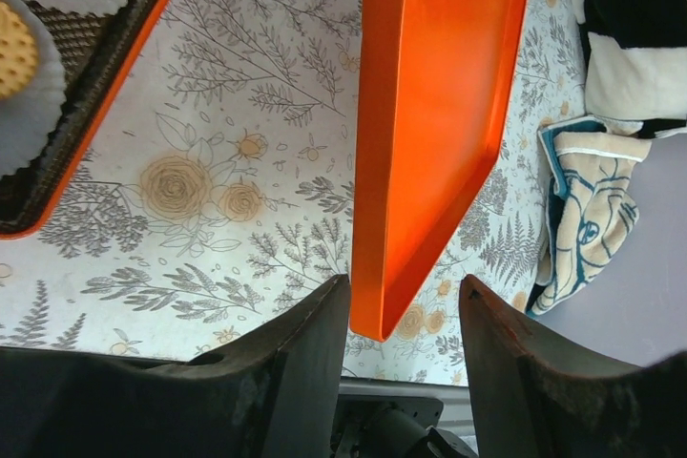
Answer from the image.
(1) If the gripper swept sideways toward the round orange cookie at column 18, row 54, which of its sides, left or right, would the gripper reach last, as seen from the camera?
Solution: left
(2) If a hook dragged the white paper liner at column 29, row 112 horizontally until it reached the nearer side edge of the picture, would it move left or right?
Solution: left
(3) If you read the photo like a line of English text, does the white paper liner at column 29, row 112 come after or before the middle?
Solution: before
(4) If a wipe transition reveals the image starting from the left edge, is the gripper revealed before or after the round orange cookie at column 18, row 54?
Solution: after
